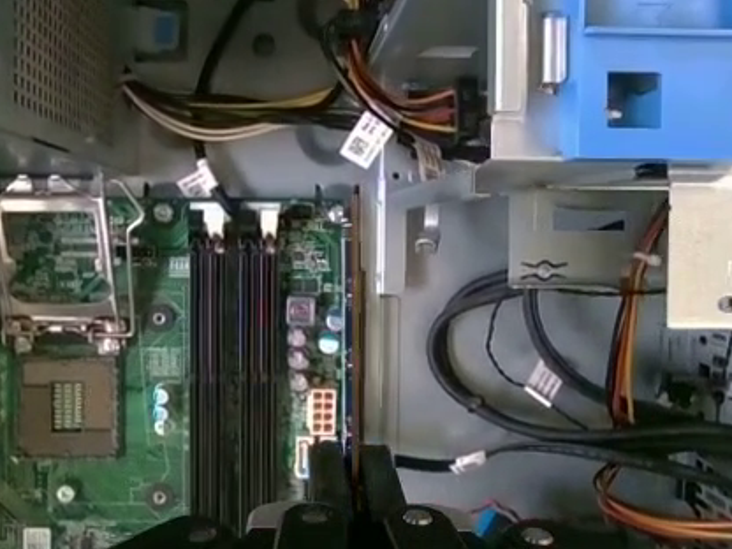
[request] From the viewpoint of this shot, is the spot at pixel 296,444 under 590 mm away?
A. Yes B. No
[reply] A
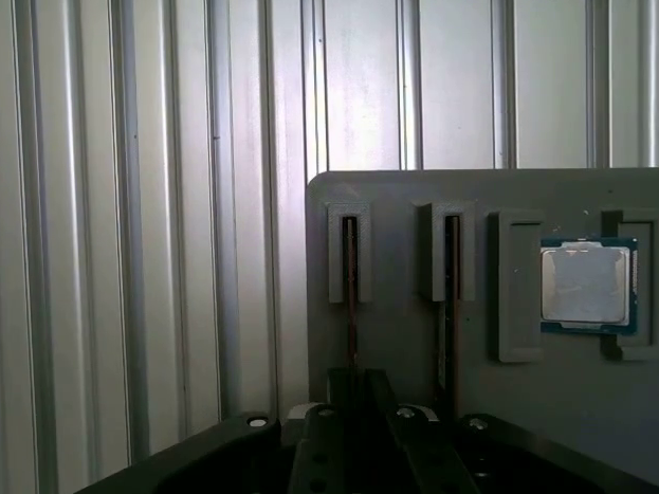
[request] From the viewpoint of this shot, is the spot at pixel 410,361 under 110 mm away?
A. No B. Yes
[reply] A
